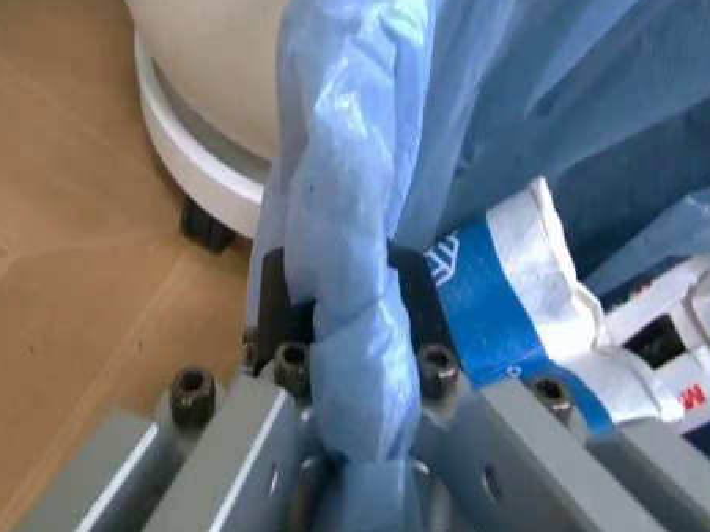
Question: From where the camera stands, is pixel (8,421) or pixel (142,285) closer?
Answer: Pixel (8,421).

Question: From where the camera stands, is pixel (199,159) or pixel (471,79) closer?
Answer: Pixel (471,79).

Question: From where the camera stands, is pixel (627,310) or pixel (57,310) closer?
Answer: Pixel (627,310).

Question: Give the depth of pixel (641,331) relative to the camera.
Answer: 0.225 m.

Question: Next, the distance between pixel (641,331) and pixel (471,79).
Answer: 0.114 m.

